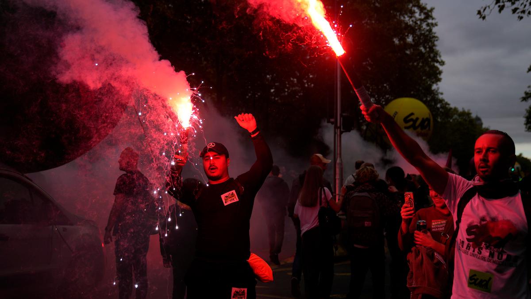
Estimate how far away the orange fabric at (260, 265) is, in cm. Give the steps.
Edges: (252, 252), (267, 282)
Actual span ≈ 26.0 cm
Span in the image = √((267 - 252)² + (282 - 252)²) = 34 px
Focal length ≈ 500 px
Depth = focal length × actual span / span in the image = 500 × 26.0 / 34 = 382.4 cm
